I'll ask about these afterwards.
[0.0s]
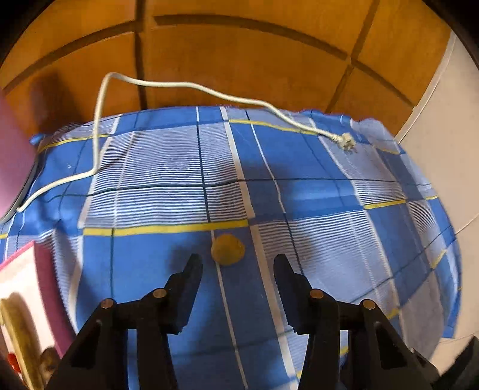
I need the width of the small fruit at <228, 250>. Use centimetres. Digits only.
2.8
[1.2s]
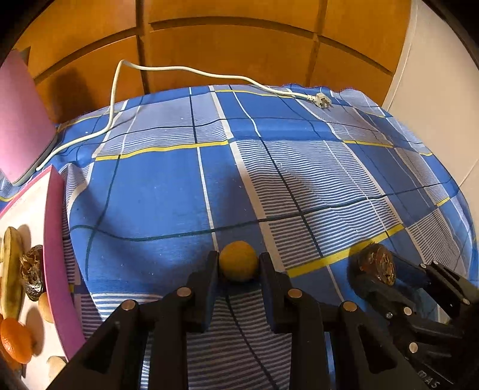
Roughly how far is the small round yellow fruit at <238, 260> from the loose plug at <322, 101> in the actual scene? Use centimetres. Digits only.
36.0
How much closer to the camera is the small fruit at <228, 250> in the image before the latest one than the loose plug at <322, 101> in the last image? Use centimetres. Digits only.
16.0
